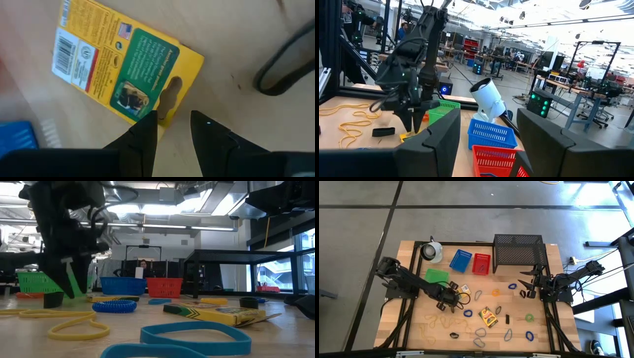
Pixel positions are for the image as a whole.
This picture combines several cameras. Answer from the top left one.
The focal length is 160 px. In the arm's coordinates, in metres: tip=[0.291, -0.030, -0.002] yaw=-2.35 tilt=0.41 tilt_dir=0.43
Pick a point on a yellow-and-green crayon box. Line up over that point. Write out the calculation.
Yellow-and-green crayon box: pixel (123, 68)
Going straight down, the gripper lands at: (175, 116)
Gap right in the picture ≈ -0.039 m
Gap up in the picture ≈ 0.032 m
Picture right, in the arm's axes = (cos(yaw), sin(yaw)) = (cos(-2.35), sin(-2.35)) = (-0.703, -0.711)
Picture up, in the arm's axes = (-sin(yaw), cos(yaw)) = (0.711, -0.703)
Move = gap right × picture right + gap up × picture up = -0.039 × (-0.703, -0.711) + 0.032 × (0.711, -0.703) = (0.050, 0.005) m
Goal = tip + move = (0.291, -0.030) + (0.050, 0.005) = (0.341, -0.025) m
Length of the move = √(0.050² + 0.005²) = 0.050 m
Lined up already (within 0.02 m)? 0.050 ≥ 0.02, so no
